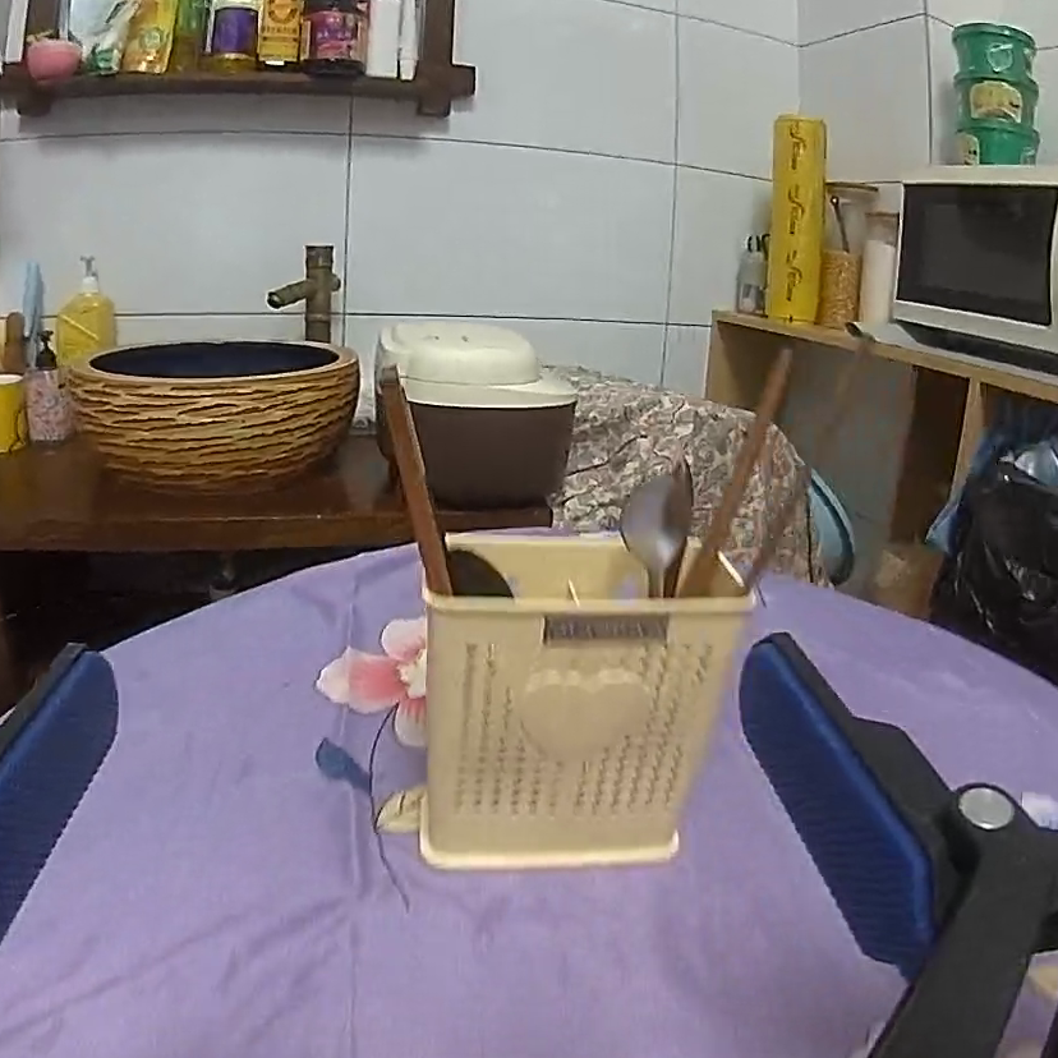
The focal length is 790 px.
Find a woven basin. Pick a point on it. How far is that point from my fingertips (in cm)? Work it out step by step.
Where the fingertips would meet: at (425, 628), depth ≈ 13.1 cm
Woven basin: at (222, 410), depth ≈ 83.8 cm
Forward = object depth - fingertip depth = 83.8 - 13.1 = 70.7 cm
Right of the fingertips ≈ -22.3 cm
Down from the fingertips ≈ -4.9 cm
Distance = sqrt(forward^2 + right^2 + down^2) = sqrt(70.7^2 + (-22.3)^2 + (-4.9)^2) = 74.3 cm
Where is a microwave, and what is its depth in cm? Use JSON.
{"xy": [1011, 260], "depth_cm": 81.0}
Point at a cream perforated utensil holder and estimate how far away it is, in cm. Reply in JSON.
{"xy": [570, 698], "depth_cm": 31.4}
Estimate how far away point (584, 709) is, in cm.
31.5
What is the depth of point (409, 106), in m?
1.22
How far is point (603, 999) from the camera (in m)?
0.26
